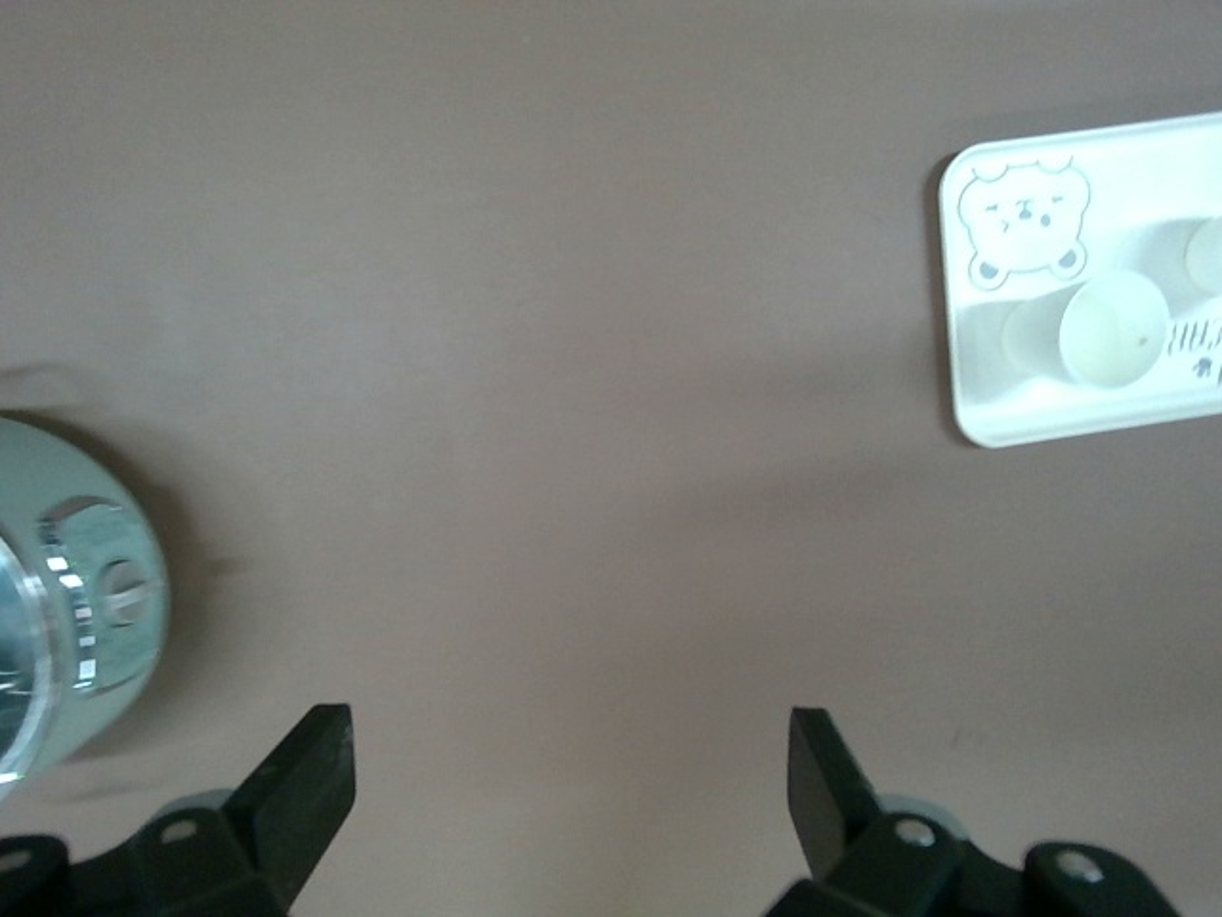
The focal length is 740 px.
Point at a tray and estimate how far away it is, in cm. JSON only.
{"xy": [993, 392], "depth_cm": 56.5}
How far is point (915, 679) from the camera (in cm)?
59.6
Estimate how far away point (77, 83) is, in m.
0.490
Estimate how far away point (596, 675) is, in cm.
57.6
